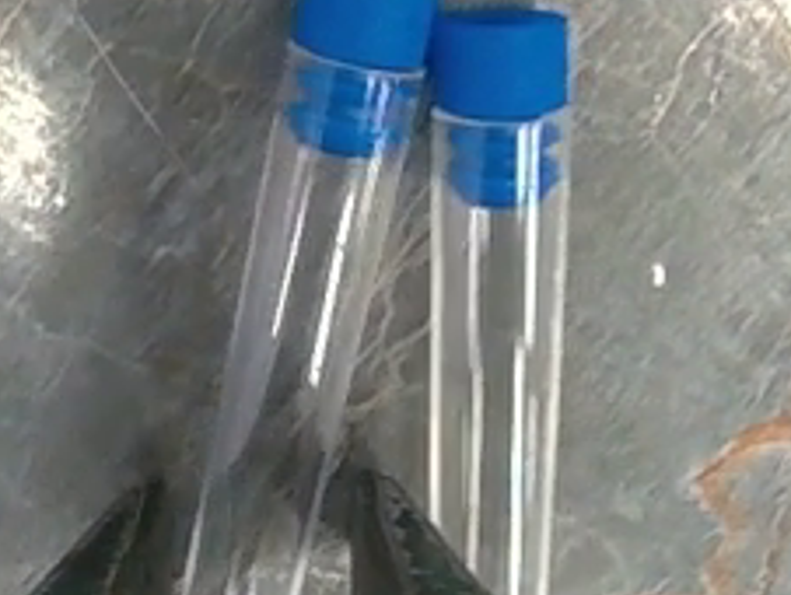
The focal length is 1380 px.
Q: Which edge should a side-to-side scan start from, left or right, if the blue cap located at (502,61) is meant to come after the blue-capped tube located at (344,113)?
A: Left.
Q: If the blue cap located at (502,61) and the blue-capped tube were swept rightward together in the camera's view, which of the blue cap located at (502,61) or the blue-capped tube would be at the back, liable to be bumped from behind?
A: The blue-capped tube.
